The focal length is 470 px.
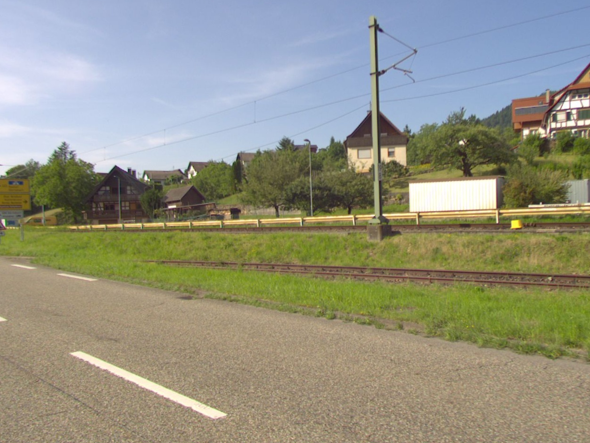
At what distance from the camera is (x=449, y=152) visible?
46.4 metres

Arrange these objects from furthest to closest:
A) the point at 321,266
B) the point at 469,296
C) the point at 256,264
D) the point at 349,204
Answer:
the point at 349,204
the point at 256,264
the point at 321,266
the point at 469,296

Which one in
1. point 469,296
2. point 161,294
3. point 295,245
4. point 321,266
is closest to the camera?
point 469,296

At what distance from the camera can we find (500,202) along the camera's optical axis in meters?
29.7

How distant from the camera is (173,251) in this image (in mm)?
21857

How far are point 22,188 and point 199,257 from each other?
73.0 feet

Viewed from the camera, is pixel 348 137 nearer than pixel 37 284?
No

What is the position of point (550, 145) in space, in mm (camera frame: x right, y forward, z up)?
(31089, 56789, 9047)

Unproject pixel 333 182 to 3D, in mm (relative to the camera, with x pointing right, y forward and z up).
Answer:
(3419, 41496, 3340)

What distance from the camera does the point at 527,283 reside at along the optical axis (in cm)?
977

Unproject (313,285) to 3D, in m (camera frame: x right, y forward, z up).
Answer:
(0.42, 10.53, -1.39)

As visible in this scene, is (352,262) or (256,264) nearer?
(352,262)

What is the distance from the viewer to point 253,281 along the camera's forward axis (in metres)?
11.4

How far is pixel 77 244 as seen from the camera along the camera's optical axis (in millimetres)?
28522

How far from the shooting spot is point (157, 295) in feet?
35.4

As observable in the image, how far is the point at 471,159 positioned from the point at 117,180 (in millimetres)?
53686

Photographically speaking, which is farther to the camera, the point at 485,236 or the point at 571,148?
the point at 571,148

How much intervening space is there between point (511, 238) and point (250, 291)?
824cm

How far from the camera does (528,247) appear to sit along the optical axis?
1291 cm

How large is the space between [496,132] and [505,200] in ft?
63.5

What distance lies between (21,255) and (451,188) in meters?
26.3

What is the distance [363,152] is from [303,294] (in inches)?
2475

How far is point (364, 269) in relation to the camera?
553 inches
